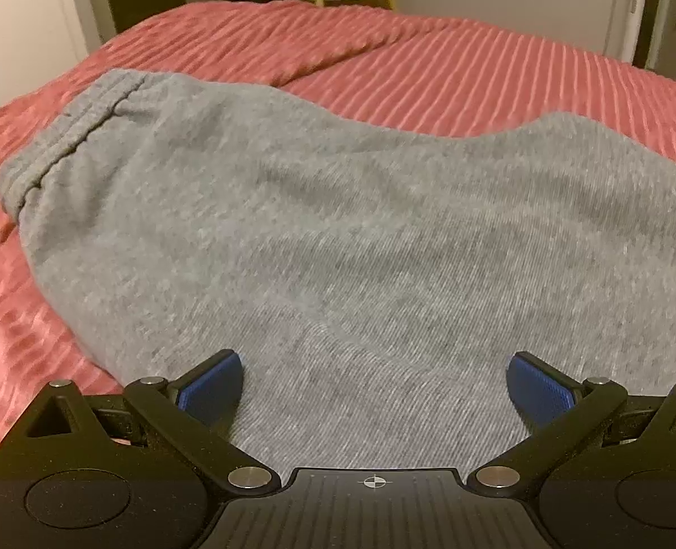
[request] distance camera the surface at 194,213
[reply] 21.0cm
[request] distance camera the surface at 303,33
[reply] 45.7cm
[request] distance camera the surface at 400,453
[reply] 13.9cm
